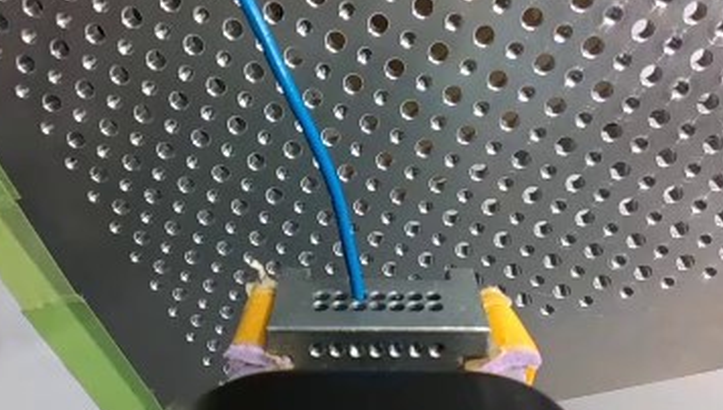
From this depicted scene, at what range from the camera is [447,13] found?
0.254 m

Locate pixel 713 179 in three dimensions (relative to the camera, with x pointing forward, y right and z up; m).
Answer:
(0.283, 0.164, 0.012)

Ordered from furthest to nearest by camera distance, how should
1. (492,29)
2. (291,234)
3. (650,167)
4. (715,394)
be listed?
(715,394)
(291,234)
(650,167)
(492,29)

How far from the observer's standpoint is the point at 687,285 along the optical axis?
307 mm

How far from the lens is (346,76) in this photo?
0.271 m

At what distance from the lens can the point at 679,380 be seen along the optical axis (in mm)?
339

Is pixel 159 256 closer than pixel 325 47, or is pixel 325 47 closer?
pixel 325 47

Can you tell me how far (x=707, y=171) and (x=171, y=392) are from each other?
0.326m

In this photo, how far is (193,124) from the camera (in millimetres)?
291

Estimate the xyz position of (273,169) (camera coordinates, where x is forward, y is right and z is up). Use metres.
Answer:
(0.299, -0.043, 0.017)

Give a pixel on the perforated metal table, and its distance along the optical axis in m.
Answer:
(596,159), 0.281 m

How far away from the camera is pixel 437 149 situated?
284 millimetres

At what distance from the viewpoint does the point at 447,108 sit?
274 mm

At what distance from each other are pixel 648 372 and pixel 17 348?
37.6 centimetres

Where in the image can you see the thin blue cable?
(313, 139)

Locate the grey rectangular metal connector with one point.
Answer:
(376,319)

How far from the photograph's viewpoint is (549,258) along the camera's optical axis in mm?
313

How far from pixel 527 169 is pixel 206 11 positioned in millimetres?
160

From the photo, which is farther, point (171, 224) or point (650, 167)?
point (171, 224)

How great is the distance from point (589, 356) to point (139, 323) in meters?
0.258
